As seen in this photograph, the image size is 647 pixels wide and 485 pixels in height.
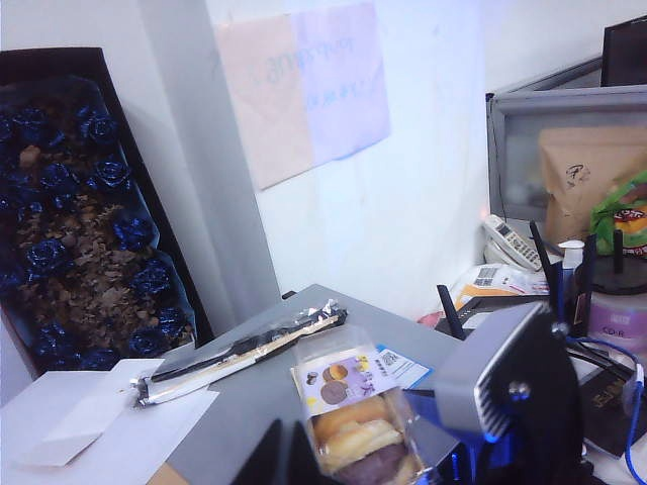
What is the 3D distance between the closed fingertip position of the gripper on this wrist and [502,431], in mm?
111

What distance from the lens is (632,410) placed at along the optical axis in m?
0.581

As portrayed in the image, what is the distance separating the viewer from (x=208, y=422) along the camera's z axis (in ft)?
1.270

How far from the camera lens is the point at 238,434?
0.369 metres

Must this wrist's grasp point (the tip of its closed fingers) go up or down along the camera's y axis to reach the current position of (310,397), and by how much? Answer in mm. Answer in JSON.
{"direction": "down", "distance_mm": 63}

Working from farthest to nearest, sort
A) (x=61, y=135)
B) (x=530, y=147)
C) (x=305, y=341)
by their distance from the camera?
(x=530, y=147) > (x=61, y=135) > (x=305, y=341)

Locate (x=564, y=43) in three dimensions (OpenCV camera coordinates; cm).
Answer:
(72.6, -62.4, 144.0)

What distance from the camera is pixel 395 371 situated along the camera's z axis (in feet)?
1.338

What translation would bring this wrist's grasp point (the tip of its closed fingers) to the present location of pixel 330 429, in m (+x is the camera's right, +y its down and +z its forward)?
(0.008, 0.074, 0.182)

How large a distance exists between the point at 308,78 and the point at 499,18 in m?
0.789

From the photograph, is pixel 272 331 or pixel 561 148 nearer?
pixel 272 331

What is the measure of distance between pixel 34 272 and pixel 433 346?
46.9 centimetres

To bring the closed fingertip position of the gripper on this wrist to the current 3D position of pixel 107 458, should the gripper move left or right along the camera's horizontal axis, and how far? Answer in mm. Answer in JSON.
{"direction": "left", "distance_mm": 168}

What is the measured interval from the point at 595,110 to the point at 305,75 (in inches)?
26.40

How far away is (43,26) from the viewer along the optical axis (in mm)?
603

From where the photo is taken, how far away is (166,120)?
0.725 m

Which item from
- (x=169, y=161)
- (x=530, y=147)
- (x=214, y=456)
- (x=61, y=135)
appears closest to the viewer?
(x=214, y=456)

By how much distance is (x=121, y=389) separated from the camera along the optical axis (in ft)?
1.450

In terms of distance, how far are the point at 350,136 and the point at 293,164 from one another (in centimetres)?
12.0

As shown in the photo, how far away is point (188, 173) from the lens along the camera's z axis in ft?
2.499

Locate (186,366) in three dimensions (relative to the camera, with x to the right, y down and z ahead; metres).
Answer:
(-0.144, 0.122, 0.456)

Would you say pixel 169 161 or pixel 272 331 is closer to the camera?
pixel 272 331

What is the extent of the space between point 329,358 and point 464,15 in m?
0.786

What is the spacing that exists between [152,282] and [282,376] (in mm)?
278

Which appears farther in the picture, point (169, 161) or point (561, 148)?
point (561, 148)

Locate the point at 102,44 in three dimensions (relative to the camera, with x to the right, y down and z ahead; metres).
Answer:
(-0.323, -0.280, 0.650)

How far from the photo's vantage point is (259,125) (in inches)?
24.33
